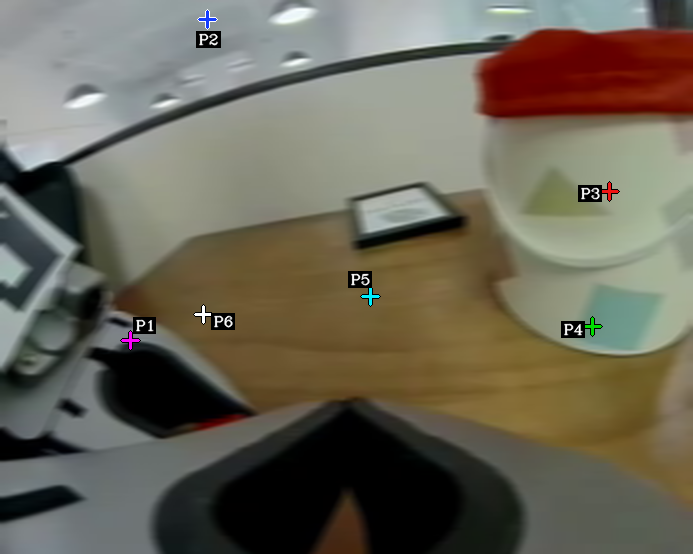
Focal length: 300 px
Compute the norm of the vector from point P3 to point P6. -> 389 mm
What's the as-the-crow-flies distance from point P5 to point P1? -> 210 mm
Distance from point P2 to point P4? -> 5653 mm
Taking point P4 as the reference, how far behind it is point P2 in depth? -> 3318 mm
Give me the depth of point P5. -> 303 mm
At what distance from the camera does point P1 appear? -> 158 mm
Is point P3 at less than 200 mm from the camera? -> Yep
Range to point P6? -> 346 mm
